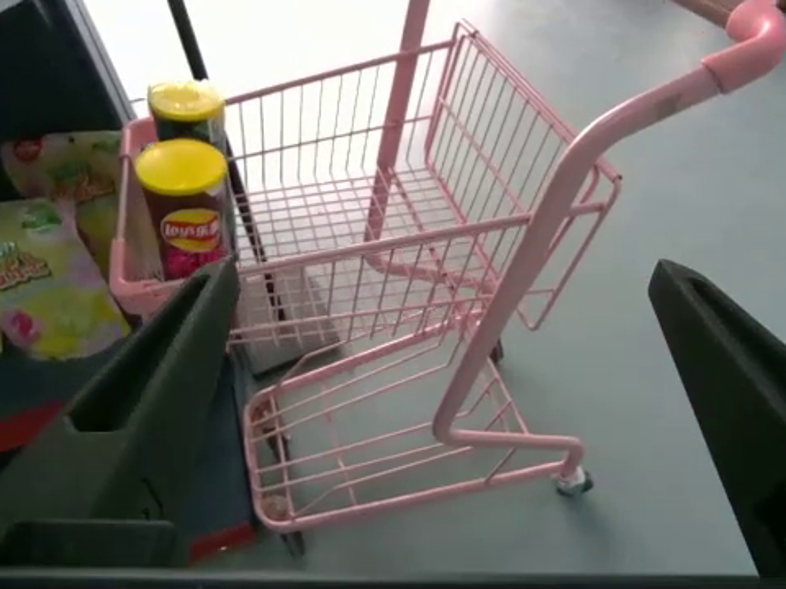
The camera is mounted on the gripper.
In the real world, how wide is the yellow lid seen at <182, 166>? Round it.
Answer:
The breadth of the yellow lid seen at <182, 166> is about 7 centimetres.
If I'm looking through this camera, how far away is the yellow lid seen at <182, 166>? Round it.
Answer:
The camera depth at the yellow lid seen at <182, 166> is 43 centimetres.
